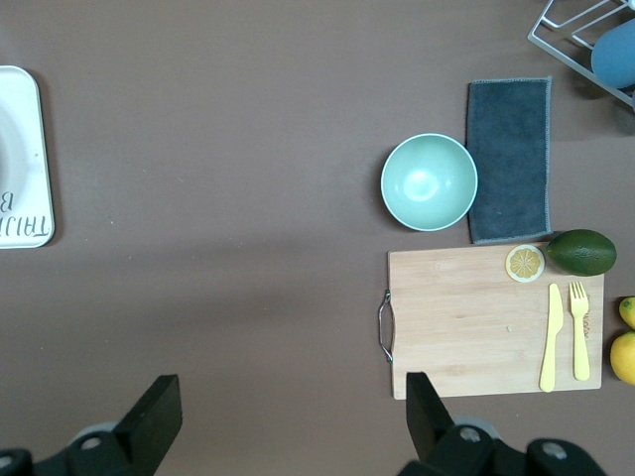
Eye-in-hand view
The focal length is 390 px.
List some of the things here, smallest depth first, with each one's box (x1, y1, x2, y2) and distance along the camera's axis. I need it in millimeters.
- blue cup: [591, 19, 635, 88], 478 mm
- green avocado: [546, 229, 616, 277], 521 mm
- white dish rack: [528, 0, 635, 107], 552 mm
- mint green bowl: [381, 134, 477, 231], 566 mm
- dark blue cloth: [466, 76, 552, 244], 566 mm
- yellow lemon: [505, 244, 545, 283], 576 mm
- white tray: [0, 65, 55, 249], 578 mm
- yellow fork: [570, 282, 589, 381], 581 mm
- yellow knife: [539, 284, 564, 392], 587 mm
- wooden cutting board: [389, 245, 603, 400], 589 mm

